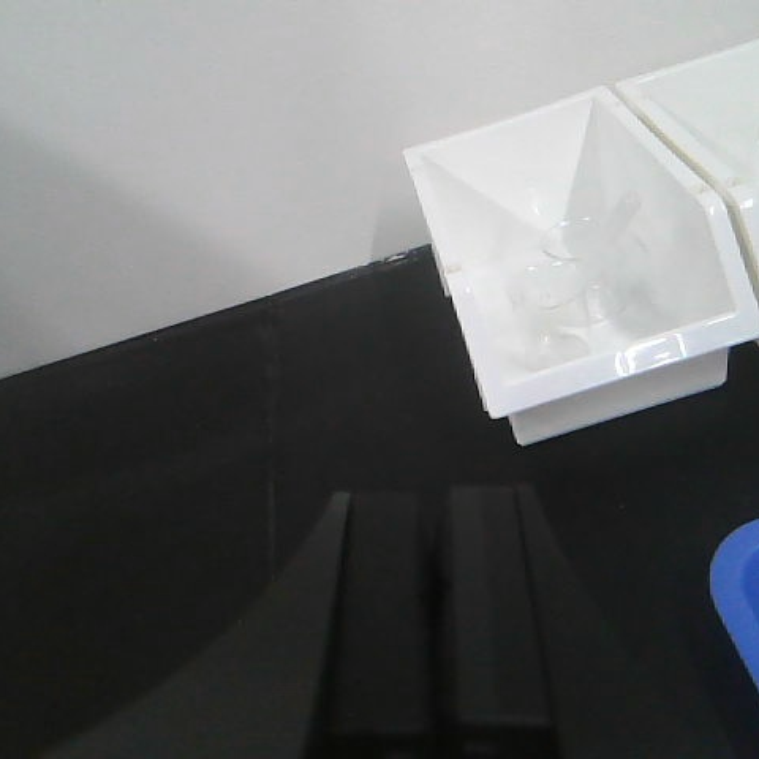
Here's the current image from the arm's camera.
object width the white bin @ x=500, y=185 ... 15.4 centimetres.
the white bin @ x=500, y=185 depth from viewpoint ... 59.4 centimetres.
